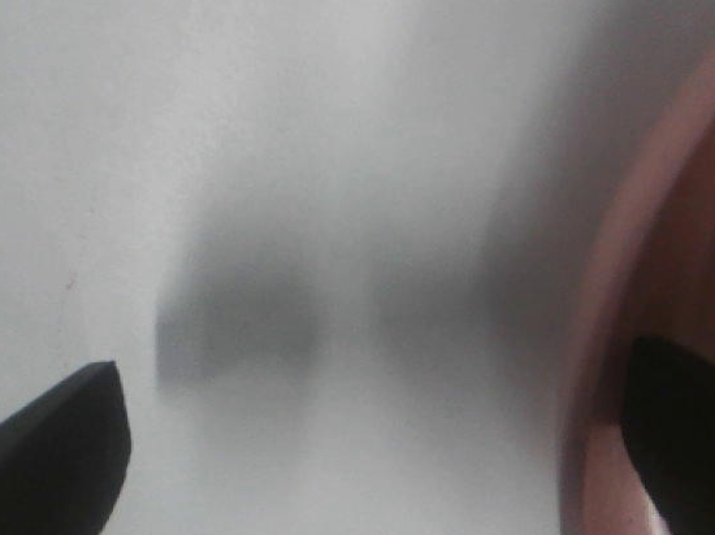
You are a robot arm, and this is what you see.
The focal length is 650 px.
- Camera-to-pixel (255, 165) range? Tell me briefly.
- Close to 122 millimeters.
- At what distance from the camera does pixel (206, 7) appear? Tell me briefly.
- About 115 millimeters from the camera.
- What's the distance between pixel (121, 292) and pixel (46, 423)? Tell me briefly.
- Around 40 millimeters, point to point.
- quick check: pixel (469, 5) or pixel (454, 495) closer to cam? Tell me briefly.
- Pretty sure it's pixel (469, 5).
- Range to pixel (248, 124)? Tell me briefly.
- The depth is 120 millimeters.
